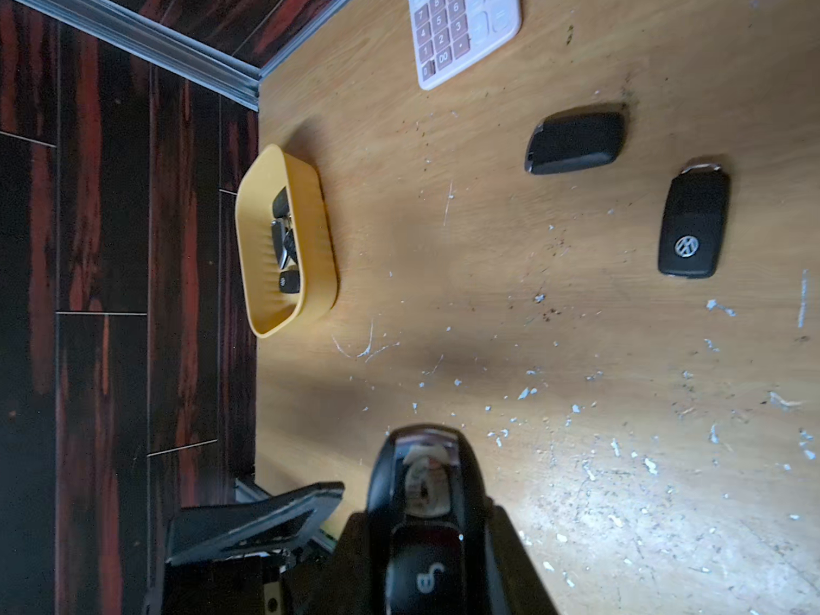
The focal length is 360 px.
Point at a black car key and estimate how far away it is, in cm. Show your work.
Location: (698, 195)
Opposite edges: (685, 276), (702, 164)
Size in pixels = √((702 − 685)² + (276 − 164)²) = 113 px
Actual size ≈ 7.0 cm
Distance = focal length × actual size ÷ size in pixels = 360 × 7.0 ÷ 113 = 22.3 cm
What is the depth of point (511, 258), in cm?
33.8
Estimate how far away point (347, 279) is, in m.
0.50
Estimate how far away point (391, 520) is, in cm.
7.6
